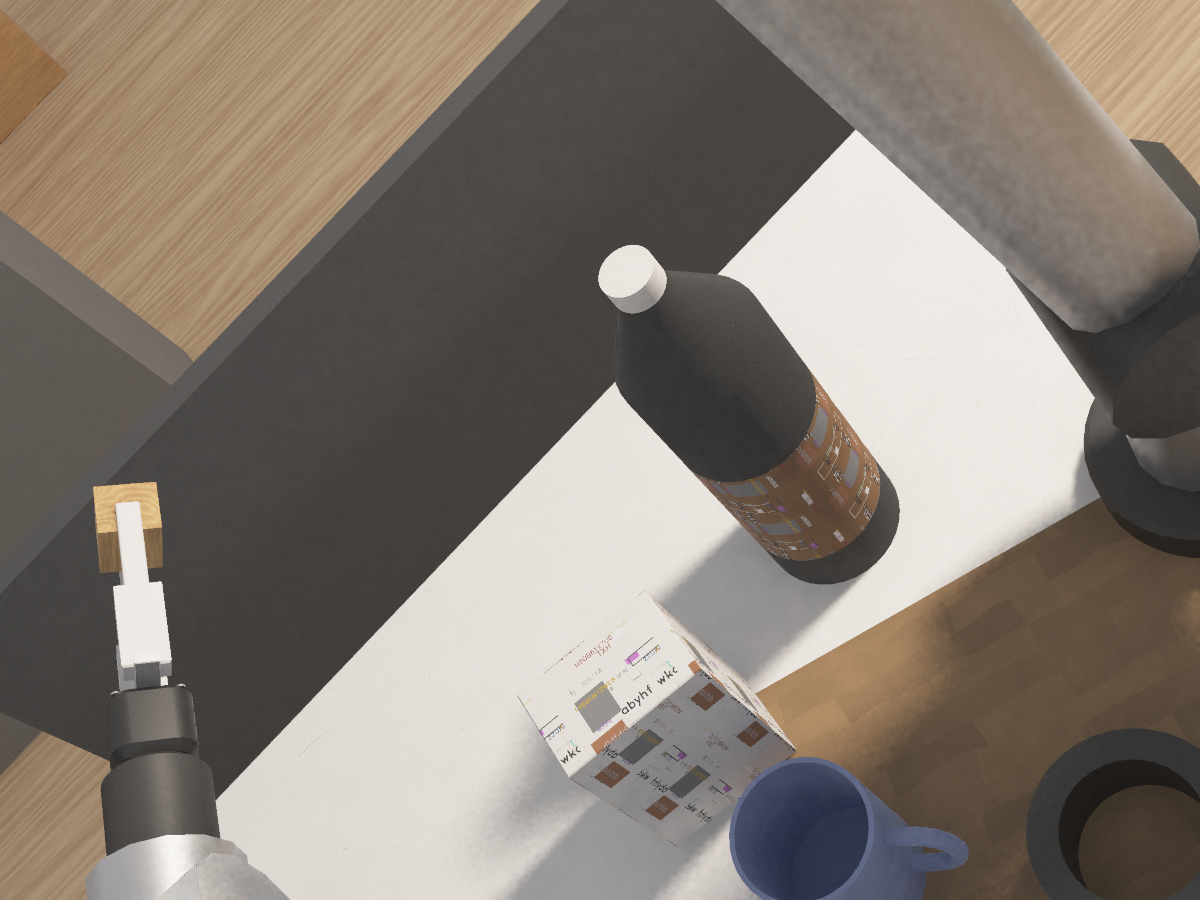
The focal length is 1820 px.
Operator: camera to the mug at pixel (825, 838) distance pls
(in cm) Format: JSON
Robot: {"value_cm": 105.1}
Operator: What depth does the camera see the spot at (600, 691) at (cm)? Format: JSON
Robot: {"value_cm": 98.9}
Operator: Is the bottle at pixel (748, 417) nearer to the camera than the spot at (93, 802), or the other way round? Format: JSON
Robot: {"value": "bottle at pixel (748, 417)"}
